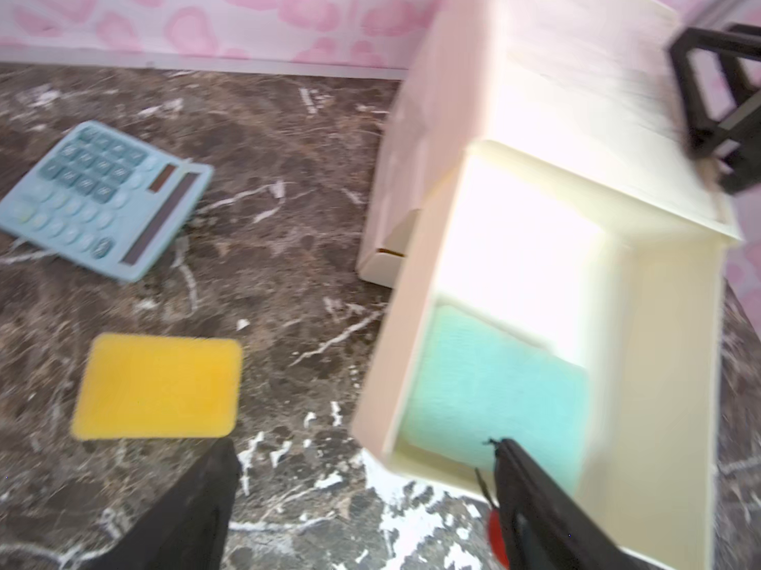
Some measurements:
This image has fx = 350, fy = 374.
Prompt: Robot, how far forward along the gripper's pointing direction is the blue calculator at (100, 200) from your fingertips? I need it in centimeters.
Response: 23 cm

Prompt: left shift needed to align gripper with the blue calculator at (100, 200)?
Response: Yes

